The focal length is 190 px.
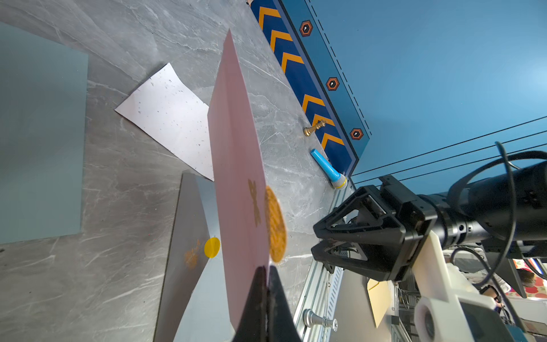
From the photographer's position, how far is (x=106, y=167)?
0.777 feet

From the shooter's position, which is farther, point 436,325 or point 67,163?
point 67,163

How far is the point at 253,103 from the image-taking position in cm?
49.2

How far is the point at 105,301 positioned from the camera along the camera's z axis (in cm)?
20.3

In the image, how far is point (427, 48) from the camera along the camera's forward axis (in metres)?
0.53

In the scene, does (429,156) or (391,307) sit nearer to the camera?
(429,156)

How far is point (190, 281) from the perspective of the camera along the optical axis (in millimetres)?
264

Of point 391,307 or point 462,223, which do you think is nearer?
point 462,223

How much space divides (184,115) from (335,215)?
28.7 centimetres

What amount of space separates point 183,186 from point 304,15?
663 millimetres

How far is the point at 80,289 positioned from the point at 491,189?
0.41m

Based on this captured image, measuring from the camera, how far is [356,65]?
2.069ft

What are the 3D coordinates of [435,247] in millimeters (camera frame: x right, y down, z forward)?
(155, 69, 177)

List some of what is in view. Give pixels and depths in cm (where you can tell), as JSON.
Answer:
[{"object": "white speckled letter paper", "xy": [169, 118], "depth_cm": 31.5}, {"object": "teal-grey sheet", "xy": [38, 133]}, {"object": "blue microphone", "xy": [327, 169], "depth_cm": 64.3}]

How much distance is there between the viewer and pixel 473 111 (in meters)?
0.55

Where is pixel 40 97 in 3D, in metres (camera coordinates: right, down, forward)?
(-0.253, -0.073, 0.212)

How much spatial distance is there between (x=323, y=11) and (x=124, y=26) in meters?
0.57

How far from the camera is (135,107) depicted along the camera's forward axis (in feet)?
0.92
